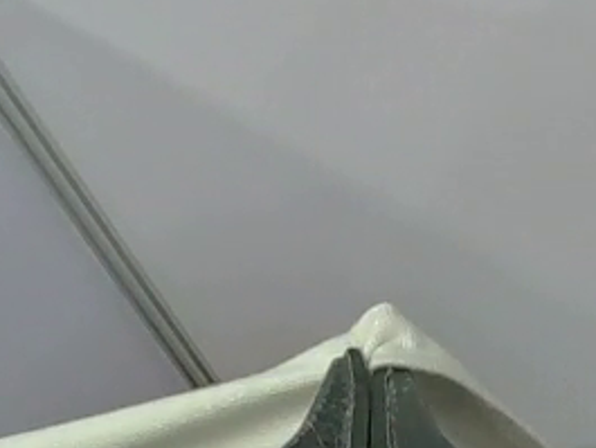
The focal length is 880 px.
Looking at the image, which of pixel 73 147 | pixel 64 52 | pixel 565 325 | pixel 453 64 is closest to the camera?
pixel 453 64

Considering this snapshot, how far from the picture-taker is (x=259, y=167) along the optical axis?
102.6 cm

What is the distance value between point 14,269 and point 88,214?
0.123 meters

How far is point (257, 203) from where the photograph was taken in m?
1.054

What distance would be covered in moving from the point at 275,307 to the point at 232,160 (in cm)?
20.7

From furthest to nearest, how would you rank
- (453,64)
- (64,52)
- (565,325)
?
(64,52) → (565,325) → (453,64)

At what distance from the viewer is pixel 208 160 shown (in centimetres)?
105.6

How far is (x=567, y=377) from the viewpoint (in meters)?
0.980

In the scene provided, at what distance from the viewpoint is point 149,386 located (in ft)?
3.944

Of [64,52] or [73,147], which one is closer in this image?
[64,52]

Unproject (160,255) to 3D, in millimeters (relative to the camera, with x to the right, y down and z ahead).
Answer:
(-177, 42, 1177)

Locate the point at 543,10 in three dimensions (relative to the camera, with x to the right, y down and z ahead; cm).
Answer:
(22.2, -19.3, 78.3)

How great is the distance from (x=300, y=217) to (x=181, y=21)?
254 mm

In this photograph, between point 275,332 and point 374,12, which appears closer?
point 374,12

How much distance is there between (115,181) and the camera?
114.6cm

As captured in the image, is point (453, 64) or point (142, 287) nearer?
point (453, 64)

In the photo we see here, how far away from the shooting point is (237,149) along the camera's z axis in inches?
40.48

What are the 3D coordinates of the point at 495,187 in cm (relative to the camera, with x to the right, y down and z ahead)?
(20.5, -3.7, 89.7)

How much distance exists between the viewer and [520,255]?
92.5cm

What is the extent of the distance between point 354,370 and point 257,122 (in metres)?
0.869

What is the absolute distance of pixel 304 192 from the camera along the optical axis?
1014 millimetres

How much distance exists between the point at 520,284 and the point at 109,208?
0.546m

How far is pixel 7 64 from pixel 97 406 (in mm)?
439
